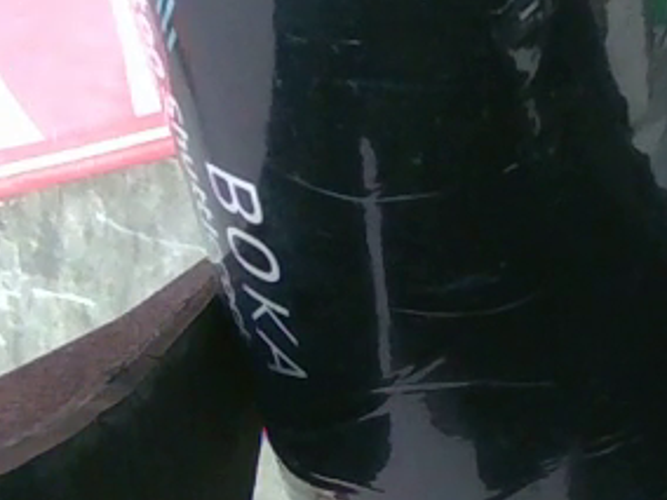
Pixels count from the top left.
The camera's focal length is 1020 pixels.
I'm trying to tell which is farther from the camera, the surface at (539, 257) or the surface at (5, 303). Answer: surface at (5, 303)
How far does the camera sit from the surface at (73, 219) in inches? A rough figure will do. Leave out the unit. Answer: 12
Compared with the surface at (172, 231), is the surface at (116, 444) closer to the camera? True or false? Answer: true
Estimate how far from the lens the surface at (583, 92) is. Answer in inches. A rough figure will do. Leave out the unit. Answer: 3
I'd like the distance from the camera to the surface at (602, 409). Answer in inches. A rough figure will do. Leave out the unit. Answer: 4
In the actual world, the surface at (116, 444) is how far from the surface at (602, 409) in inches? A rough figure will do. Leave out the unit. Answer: 2
